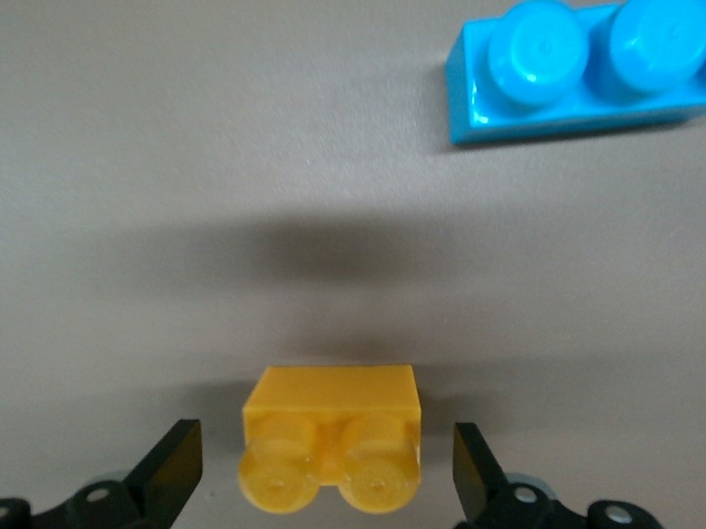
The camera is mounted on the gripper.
Input: Let me check the distance from the spot at (x=557, y=460) to the spot at (x=600, y=67).
A) 3 in
B) 11 in
C) 6 in
D) 2 in
Output: C) 6 in
Input: Let me know the depth of the spot at (x=437, y=442).
A) 16 in
B) 7 in
C) 35 in
Output: B) 7 in
Input: Hey, which is nearer the camera, the spot at (x=600, y=67) or the spot at (x=359, y=195)?
A) the spot at (x=600, y=67)
B) the spot at (x=359, y=195)
Output: A) the spot at (x=600, y=67)
Input: How far is the spot at (x=220, y=433) from where the picture was taken?
A) 7 in
B) 4 in
C) 2 in
D) 14 in
Output: A) 7 in
Input: How far is the spot at (x=339, y=99) from where the picture was taken?
A) 31 in
B) 14 in
C) 6 in
Output: C) 6 in
Input: Taking the spot at (x=649, y=53) as the reference, how far behind it is the spot at (x=557, y=460) in depth?
A) 5 in
B) 3 in
Output: B) 3 in
